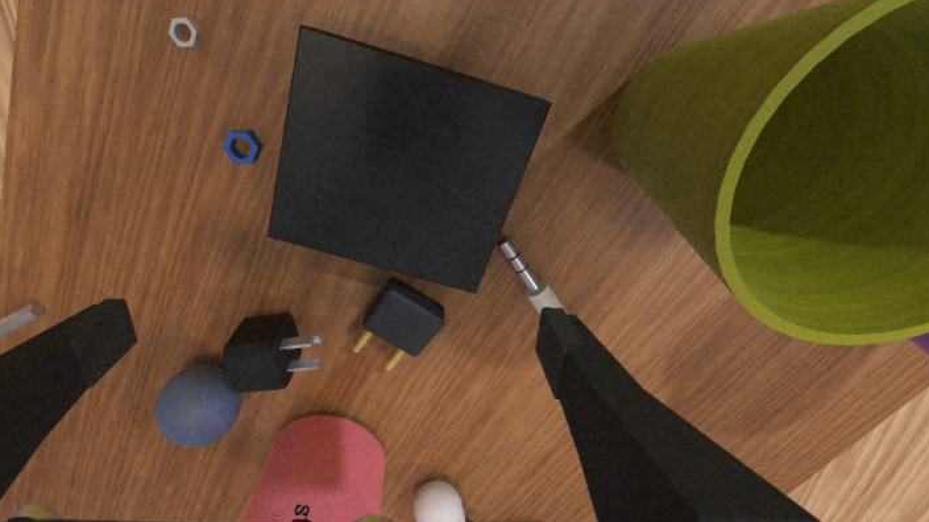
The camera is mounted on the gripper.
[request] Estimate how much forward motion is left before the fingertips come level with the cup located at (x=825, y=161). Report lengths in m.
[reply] That'd be 0.053 metres.
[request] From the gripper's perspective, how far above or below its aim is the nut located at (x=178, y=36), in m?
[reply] Estimate: 0.069 metres up.
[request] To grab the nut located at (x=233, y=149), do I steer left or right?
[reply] Looks like left.
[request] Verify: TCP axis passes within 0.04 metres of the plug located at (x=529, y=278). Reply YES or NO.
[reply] NO.
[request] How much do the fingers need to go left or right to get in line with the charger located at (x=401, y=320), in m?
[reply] About 0.014 metres to the right, I think.
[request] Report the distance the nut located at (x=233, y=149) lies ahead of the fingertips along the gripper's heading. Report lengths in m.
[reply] 0.093 metres from the fingertips.
